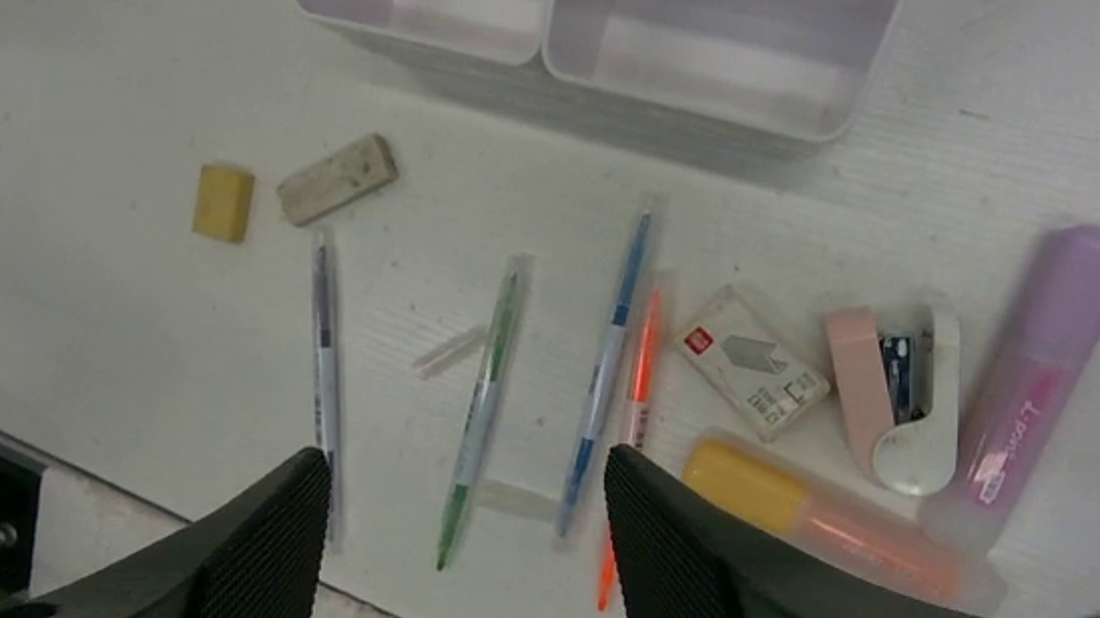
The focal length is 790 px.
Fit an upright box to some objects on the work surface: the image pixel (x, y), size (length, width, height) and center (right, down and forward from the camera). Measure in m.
pink stapler: [898, 394], [0.063, 0.039, 0.026], [0.120, 0.031, 0.289] m

